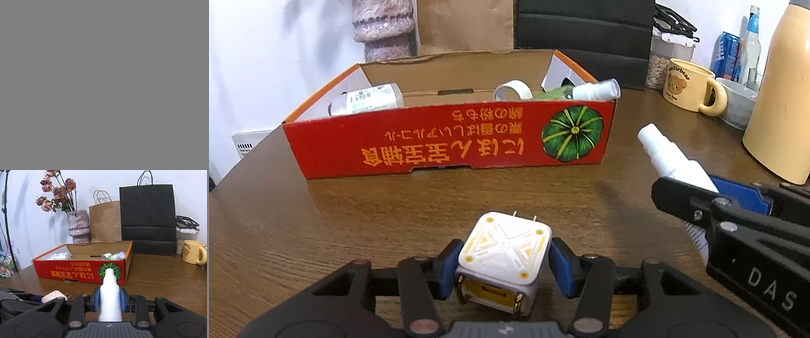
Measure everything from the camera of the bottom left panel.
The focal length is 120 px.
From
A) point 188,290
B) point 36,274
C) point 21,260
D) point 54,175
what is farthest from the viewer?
point 21,260

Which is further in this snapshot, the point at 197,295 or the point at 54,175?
the point at 54,175

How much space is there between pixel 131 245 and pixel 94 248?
0.19m

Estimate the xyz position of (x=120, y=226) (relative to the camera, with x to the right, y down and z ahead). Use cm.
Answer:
(8.5, -14.1, 57.8)

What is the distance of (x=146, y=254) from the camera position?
1.652ft

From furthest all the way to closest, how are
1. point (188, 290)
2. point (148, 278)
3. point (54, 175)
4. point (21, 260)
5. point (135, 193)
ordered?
point (21, 260) → point (54, 175) → point (135, 193) → point (148, 278) → point (188, 290)

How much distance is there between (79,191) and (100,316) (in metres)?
0.78

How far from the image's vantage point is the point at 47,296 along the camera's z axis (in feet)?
0.62

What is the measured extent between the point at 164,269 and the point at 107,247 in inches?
10.11

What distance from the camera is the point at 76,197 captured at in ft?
2.35

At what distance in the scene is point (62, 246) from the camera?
54.4 cm

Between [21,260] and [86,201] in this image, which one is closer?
[86,201]

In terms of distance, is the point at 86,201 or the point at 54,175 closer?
the point at 54,175

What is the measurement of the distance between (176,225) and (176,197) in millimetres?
187

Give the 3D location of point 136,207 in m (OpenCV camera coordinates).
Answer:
(0.145, -0.213, 0.478)

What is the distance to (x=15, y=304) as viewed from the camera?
3.61 inches

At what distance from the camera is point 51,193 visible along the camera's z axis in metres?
0.81

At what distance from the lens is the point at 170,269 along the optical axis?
338 millimetres

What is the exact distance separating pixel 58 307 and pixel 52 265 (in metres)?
0.29

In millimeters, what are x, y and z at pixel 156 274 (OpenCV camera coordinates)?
(162, 61, 318)

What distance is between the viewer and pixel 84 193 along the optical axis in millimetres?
680

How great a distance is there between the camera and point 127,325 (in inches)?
2.03

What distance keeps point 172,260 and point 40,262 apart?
49.4 cm
